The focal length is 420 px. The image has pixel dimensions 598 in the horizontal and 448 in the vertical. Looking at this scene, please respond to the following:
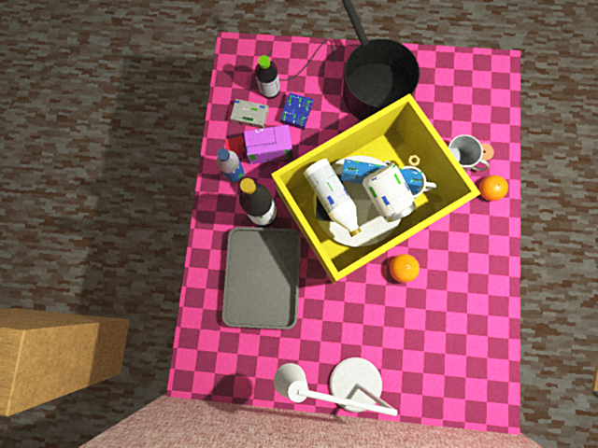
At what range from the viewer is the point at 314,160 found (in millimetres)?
1062

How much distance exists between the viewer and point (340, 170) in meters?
1.13

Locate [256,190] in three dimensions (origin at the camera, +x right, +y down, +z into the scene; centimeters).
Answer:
(-9.3, -7.2, 91.7)

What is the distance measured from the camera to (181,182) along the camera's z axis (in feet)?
6.70

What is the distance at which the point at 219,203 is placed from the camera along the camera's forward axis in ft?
3.90

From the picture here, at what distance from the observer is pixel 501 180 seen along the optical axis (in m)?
1.11

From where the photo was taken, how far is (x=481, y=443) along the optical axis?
0.95 meters

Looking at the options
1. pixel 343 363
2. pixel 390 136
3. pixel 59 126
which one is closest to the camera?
pixel 343 363

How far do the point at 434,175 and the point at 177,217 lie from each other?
4.218 ft

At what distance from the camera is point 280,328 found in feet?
3.59

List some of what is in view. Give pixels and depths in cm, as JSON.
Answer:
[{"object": "bottle", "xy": [267, 77], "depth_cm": 113.2}, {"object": "tile", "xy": [235, 145], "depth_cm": 121.6}, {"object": "mug", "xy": [467, 152], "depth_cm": 117.3}, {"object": "jar", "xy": [390, 193], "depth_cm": 96.3}]

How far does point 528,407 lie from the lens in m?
1.80

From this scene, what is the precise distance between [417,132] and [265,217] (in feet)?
1.49

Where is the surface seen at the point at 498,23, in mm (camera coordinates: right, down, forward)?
(1013, -1018, 2134)

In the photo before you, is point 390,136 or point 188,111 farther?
point 188,111

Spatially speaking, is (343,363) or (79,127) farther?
(79,127)

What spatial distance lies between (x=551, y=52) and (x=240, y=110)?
1.76 meters

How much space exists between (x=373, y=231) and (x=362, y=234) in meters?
0.03
